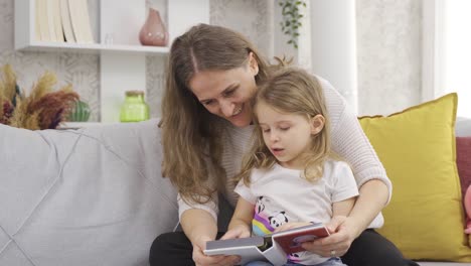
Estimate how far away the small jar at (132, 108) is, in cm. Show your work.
Edge pixels: (134, 90), (134, 122)
Actual span ≈ 19.4 cm
Apparent span = 122 − 90 = 32 px
Focal length ≈ 650 px
Distance from the camera = focal length × actual span / apparent span = 650 × 19.4 / 32 = 394.1 cm
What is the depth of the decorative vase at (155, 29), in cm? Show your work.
Edge pixels: (153, 8), (153, 46)
Actual span ≈ 23.7 cm
Apparent span = 46 − 8 = 38 px
Distance from the camera = focal length × actual span / apparent span = 650 × 23.7 / 38 = 405.4 cm
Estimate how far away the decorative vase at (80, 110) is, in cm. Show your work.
Edge pixels: (68, 114), (90, 114)
Actual span ≈ 13.0 cm
Apparent span = 90 − 68 = 22 px
Distance from the camera = focal length × actual span / apparent span = 650 × 13.0 / 22 = 384.1 cm
